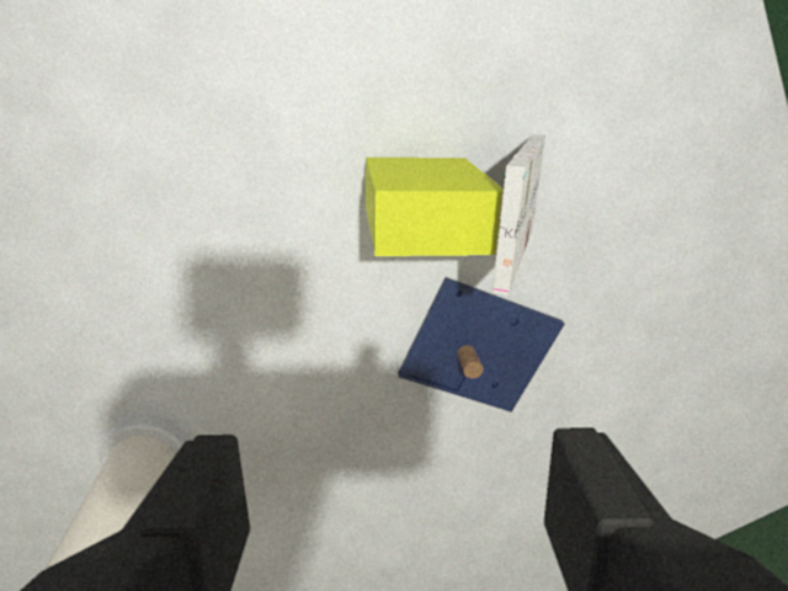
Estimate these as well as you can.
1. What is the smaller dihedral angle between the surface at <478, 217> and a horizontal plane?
~0°.
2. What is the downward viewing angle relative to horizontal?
~65°.
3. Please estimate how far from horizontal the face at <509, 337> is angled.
~0°.
